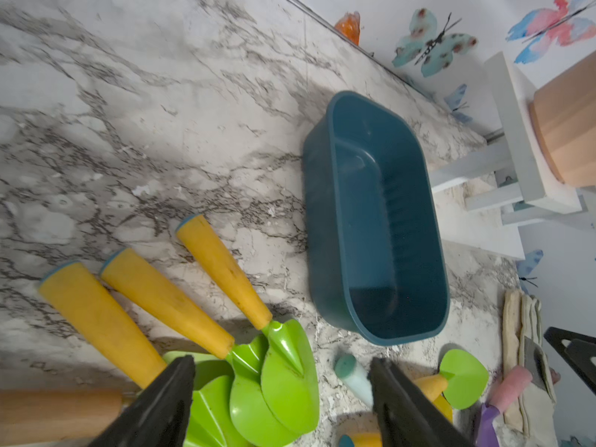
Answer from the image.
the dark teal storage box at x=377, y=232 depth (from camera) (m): 0.346
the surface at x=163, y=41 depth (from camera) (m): 0.239
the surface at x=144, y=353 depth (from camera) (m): 0.150
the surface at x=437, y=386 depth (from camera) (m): 0.313
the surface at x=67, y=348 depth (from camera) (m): 0.149
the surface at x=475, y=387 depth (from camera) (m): 0.377
